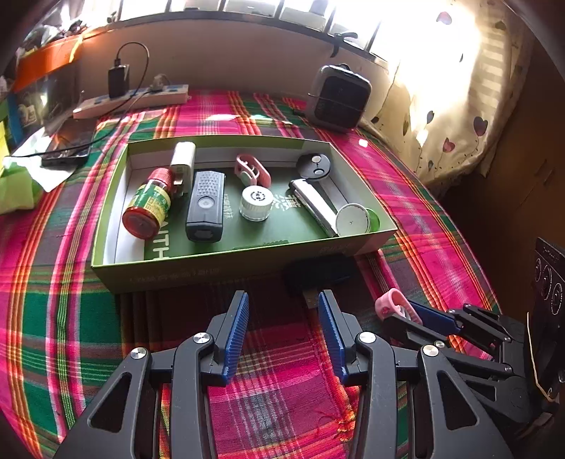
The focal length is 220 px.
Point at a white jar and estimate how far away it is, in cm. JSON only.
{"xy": [256, 203], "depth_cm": 17.5}
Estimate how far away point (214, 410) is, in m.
0.094
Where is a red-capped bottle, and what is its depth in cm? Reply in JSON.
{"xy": [148, 205], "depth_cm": 13.0}
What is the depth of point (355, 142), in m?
0.399
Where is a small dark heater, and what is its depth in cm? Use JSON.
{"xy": [339, 97], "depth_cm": 34.1}
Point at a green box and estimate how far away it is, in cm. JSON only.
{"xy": [212, 270], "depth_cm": 13.1}
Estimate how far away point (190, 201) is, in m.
0.155
